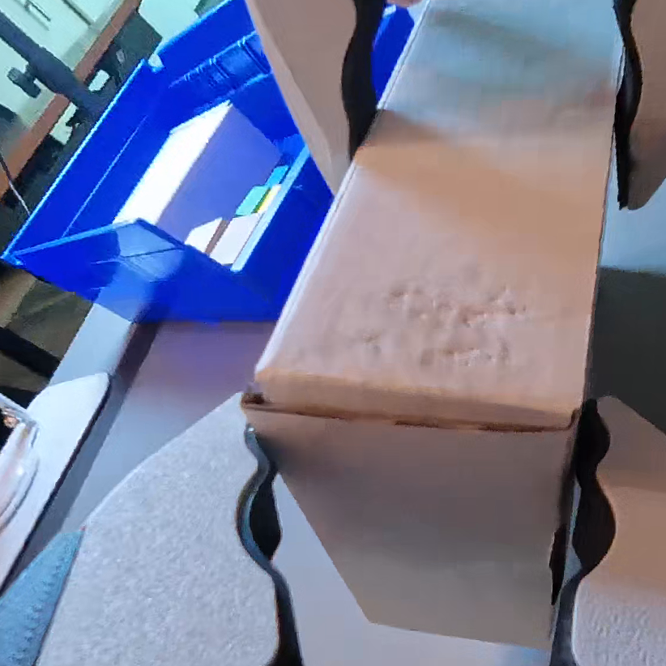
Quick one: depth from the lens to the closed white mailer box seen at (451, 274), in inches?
About 4.4 inches.
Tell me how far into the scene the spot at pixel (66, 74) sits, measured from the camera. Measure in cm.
About 85.2 centimetres.
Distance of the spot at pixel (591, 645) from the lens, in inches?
About 2.6 inches.
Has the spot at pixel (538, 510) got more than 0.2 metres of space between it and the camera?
No.
